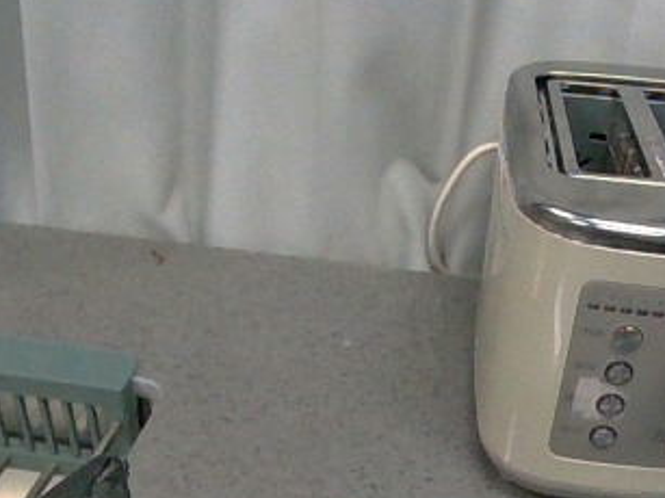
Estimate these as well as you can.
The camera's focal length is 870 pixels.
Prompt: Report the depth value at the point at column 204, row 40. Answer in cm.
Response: 64.0 centimeters.

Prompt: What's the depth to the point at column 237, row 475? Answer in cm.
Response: 48.7 centimeters.

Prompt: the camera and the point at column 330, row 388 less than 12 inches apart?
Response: No.

